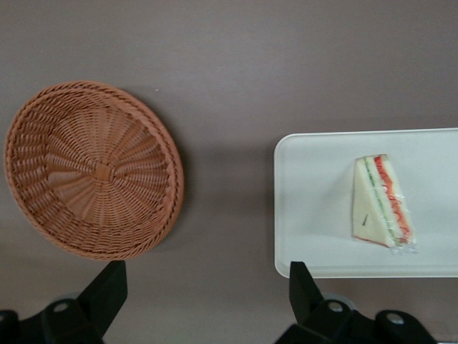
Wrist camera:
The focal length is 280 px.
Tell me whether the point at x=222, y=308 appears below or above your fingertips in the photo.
below
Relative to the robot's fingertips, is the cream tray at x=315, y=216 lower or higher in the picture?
higher
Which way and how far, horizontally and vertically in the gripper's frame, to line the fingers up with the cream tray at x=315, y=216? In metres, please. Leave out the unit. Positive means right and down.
(0.163, 0.071)
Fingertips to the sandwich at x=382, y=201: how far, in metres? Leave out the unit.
0.341
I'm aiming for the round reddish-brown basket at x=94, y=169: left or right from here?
left
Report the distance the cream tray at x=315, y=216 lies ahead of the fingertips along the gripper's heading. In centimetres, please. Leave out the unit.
31.4
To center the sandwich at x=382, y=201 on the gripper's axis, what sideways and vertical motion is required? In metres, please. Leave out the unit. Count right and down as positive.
(0.238, 0.027)
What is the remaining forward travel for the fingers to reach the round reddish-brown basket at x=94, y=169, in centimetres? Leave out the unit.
31.7
